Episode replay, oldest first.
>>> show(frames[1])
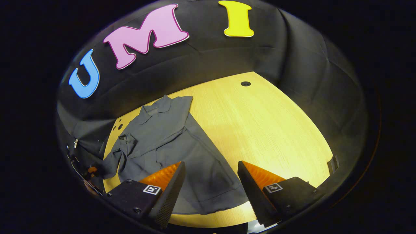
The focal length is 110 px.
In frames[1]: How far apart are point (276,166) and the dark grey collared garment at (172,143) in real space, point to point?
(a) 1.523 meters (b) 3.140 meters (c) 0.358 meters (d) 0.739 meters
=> c
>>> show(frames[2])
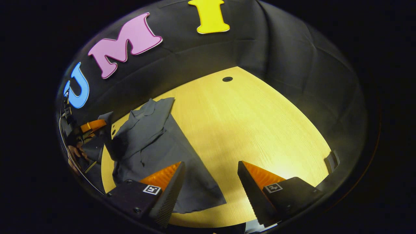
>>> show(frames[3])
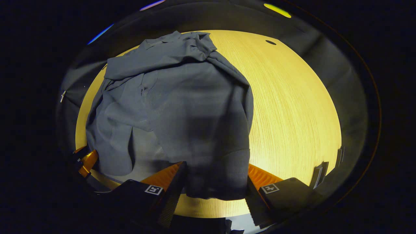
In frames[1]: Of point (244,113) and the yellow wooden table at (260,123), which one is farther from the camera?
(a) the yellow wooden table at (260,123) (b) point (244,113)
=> b
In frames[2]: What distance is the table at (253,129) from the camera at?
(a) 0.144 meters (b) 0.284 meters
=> b
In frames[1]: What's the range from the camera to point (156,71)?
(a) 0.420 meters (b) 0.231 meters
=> a
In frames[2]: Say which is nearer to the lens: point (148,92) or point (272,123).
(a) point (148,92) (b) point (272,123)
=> b
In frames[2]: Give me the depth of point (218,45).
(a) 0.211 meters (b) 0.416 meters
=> b
